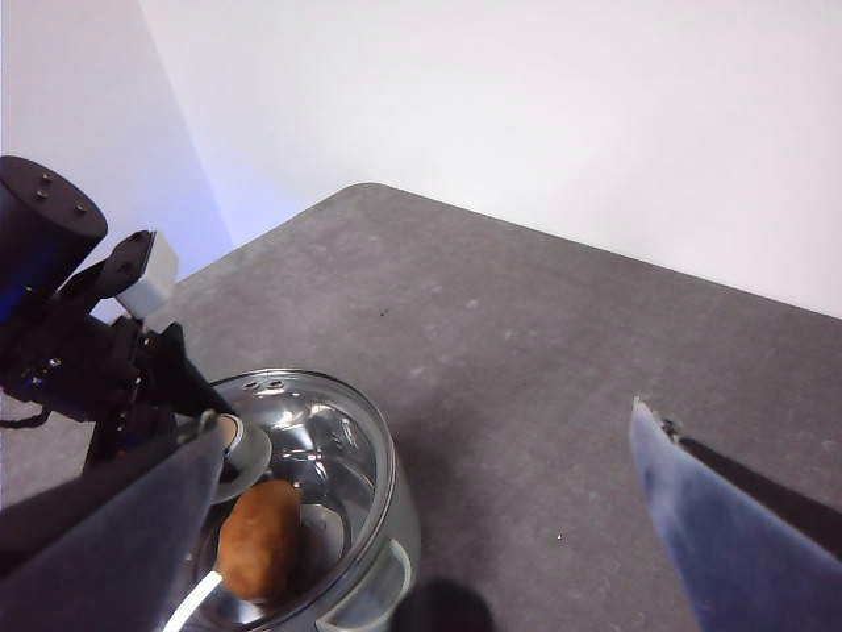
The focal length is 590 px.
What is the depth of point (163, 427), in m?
0.380
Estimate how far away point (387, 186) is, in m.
1.108
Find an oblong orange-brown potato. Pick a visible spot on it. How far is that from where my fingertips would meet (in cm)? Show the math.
Where the fingertips would meet: pixel (430, 428), depth ≈ 13.4 cm
Oblong orange-brown potato: pixel (257, 540), depth ≈ 44.2 cm
Ahead = object depth - fingertip depth = 44.2 - 13.4 = 30.8 cm
Right of the fingertips ≈ -12.9 cm
Down from the fingertips ≈ 14.2 cm
Straight-line distance = sqrt(ahead^2 + right^2 + down^2) = sqrt(30.8^2 + (-12.9)^2 + 14.2^2) = 36.3 cm
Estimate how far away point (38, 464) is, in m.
0.666
